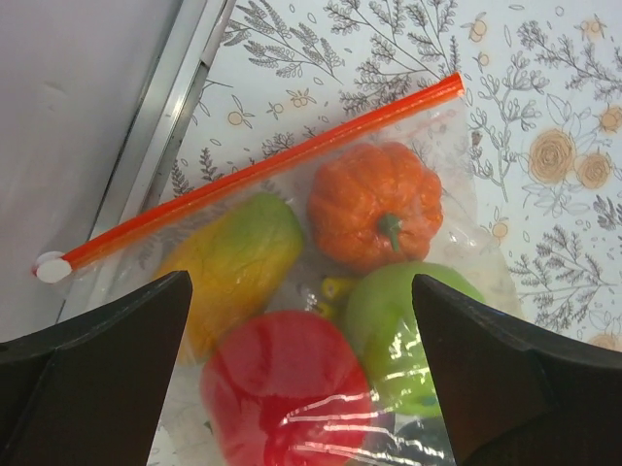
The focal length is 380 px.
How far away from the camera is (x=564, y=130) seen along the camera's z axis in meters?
0.28

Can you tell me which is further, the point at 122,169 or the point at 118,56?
the point at 122,169

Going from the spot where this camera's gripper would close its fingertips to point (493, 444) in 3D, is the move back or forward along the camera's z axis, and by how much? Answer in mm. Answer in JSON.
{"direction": "back", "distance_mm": 62}

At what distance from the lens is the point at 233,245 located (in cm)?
20.0

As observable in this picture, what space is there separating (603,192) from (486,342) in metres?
0.29

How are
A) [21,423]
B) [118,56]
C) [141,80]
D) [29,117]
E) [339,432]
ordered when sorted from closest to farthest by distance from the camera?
[21,423]
[29,117]
[339,432]
[118,56]
[141,80]

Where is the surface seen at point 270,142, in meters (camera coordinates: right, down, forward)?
(-0.021, -0.060, 0.241)

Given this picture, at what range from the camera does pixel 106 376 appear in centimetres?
8.9

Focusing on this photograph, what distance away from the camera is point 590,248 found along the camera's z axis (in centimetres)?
30.2

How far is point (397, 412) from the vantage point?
0.17 meters

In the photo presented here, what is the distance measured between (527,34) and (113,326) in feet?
1.00

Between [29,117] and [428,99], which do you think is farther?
[428,99]

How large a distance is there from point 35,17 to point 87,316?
0.313ft

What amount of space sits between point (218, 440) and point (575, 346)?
0.470 feet

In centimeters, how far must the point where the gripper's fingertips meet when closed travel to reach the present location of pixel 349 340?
4.9

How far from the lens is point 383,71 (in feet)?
0.81

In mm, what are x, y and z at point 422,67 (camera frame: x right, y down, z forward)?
(78, -112, 250)

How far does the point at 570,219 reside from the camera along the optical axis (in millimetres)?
294

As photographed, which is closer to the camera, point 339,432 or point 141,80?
point 339,432

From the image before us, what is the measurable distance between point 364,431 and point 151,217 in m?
0.15

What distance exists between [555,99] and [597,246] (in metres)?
0.12

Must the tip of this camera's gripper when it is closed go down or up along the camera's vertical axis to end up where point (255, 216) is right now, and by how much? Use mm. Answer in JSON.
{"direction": "up", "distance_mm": 29}

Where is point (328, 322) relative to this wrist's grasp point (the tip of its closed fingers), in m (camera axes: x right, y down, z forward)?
(0.013, 0.024, 0.036)

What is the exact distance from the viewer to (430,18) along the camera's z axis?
245 mm

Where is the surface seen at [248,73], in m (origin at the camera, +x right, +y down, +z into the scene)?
(-0.034, -0.099, 0.231)

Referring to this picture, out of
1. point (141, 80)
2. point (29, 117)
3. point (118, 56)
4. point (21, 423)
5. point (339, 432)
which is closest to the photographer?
point (21, 423)

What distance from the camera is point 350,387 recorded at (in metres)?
0.16
